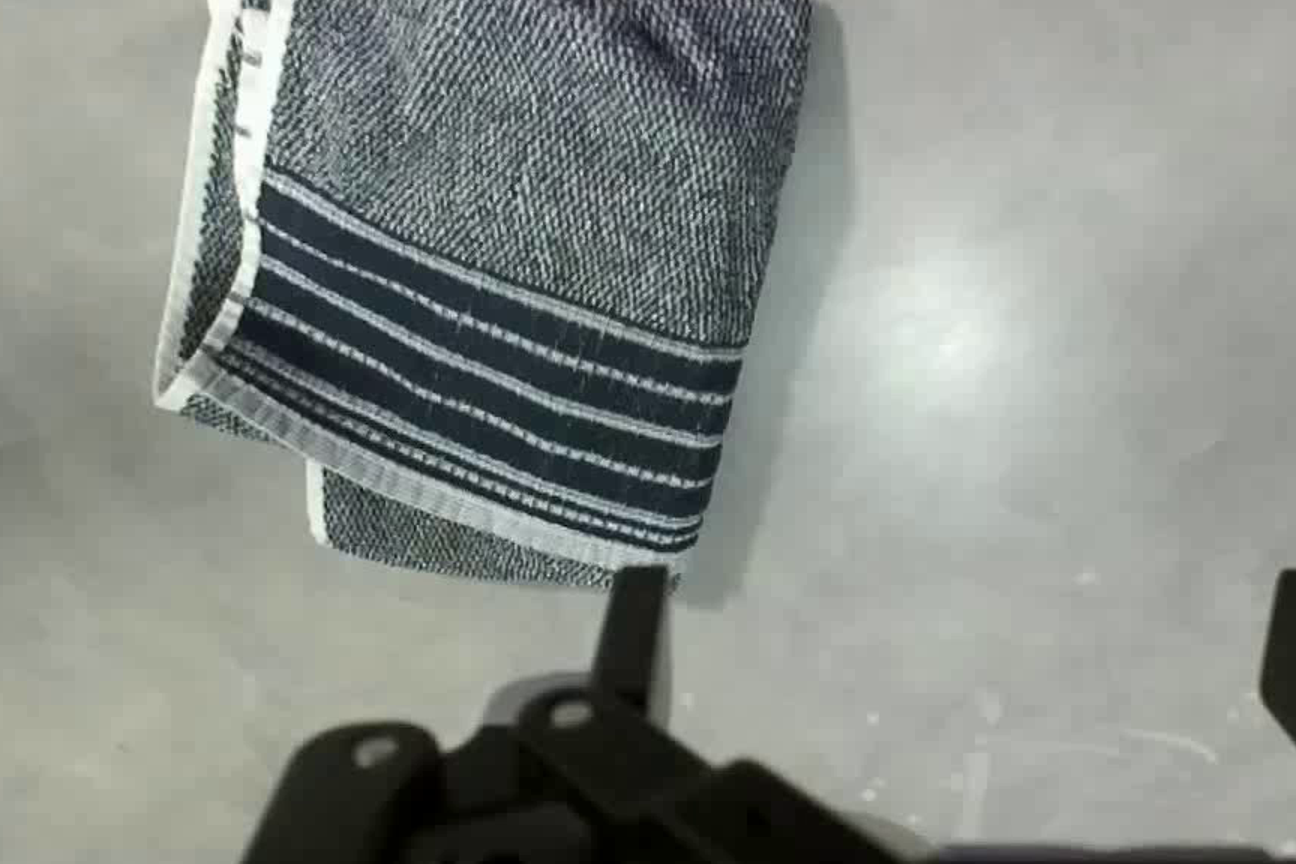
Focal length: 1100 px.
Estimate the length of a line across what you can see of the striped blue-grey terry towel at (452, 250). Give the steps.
Actual span: about 23.7 cm
Opposite edges: (182, 207), (755, 300)
Apparent span = sqrt((755 - 182)^2 + (300 - 207)^2) = 580 px
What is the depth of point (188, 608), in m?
0.56
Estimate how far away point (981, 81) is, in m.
0.40
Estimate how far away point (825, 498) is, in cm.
49.8
